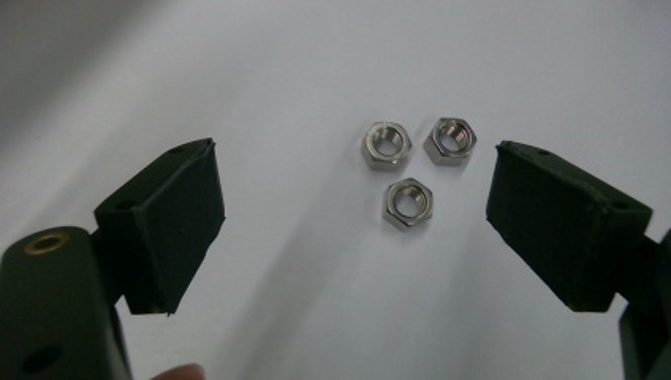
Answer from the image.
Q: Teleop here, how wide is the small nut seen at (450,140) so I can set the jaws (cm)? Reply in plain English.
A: Side to side, the width of the small nut seen at (450,140) is about 2.0 cm.
